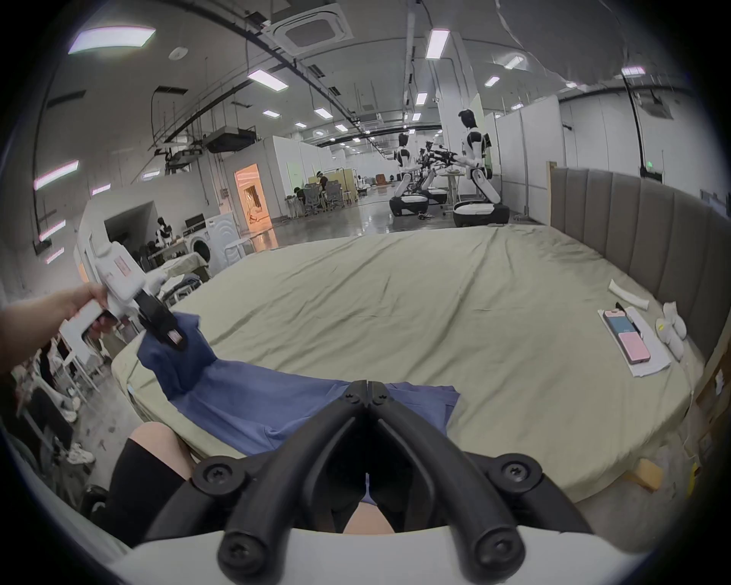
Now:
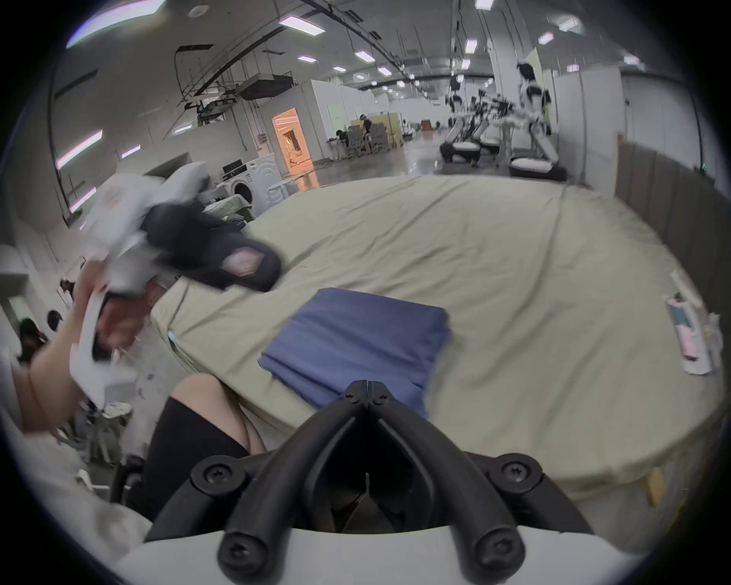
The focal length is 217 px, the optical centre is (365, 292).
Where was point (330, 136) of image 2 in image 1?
[288, 193]
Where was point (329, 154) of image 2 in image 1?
[287, 212]
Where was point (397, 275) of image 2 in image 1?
[315, 338]
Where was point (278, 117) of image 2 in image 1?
[241, 172]
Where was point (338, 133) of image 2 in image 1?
[296, 190]
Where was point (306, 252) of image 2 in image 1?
[246, 317]
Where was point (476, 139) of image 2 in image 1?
[423, 191]
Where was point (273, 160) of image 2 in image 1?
[231, 218]
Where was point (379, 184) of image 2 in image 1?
[320, 247]
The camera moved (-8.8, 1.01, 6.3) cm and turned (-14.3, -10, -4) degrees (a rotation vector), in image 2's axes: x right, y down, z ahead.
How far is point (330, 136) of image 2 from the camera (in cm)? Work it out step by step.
Same point in image 1: (288, 193)
Lens distortion: too large to triangulate
Estimated depth ≈ 600.7 cm
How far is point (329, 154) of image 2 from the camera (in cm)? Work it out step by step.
Same point in image 1: (287, 212)
Lens distortion: too large to triangulate
Estimated depth ≈ 642.6 cm
